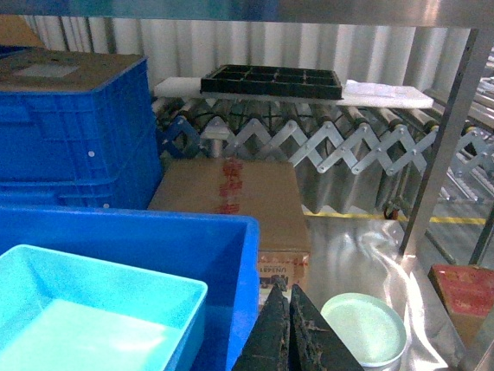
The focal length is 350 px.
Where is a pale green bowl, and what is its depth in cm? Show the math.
Position in the image: (365, 328)
Edges: (343, 294), (395, 359)
Span in the image = sqrt((395 - 343)^2 + (359 - 294)^2) = 83 px
Actual span ≈ 18.1 cm
Depth = focal length * actual span / span in the image = 350 * 18.1 / 83 = 76.3 cm
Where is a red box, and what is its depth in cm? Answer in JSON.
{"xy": [472, 294], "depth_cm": 95.6}
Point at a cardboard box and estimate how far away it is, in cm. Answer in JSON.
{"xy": [234, 204], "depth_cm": 87.2}
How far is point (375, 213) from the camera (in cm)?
186.7
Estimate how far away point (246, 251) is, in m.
0.434
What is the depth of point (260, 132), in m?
1.082
